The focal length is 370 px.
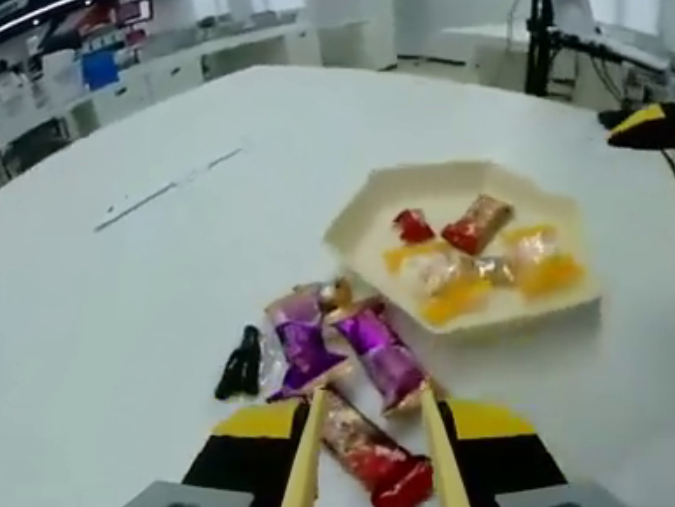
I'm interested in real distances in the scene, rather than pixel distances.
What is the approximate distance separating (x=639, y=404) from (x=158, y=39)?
427.8 cm

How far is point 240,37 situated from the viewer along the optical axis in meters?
2.659

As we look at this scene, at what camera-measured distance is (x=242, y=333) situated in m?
0.246

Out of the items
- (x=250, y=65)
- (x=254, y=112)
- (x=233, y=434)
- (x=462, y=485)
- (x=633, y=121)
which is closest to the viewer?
(x=462, y=485)

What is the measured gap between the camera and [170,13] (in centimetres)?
485.2

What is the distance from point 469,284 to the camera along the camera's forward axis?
232 mm

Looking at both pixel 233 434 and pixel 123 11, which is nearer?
pixel 233 434

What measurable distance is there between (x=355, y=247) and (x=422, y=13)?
4.839m

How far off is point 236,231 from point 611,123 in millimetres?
627

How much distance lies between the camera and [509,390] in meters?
0.187

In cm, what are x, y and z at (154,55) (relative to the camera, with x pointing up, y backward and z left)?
(200.4, -306.7, 192.7)

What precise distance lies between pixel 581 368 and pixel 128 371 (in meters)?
0.304

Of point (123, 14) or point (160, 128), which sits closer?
point (160, 128)

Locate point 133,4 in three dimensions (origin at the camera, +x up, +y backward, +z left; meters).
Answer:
(3.282, -3.559, 2.835)

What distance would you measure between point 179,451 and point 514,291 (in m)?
0.242

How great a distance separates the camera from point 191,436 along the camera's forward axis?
0.186 metres

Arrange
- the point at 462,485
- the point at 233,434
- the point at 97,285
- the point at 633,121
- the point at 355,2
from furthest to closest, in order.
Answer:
the point at 355,2 > the point at 97,285 > the point at 633,121 > the point at 233,434 > the point at 462,485

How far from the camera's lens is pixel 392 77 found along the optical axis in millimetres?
796

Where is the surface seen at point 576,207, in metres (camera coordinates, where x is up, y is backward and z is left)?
(0.039, -0.269, -0.205)

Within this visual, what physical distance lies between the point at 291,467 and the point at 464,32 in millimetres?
2375

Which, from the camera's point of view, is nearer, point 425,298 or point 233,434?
point 233,434

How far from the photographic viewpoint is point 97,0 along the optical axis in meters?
4.118

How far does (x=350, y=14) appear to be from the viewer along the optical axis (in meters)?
3.558
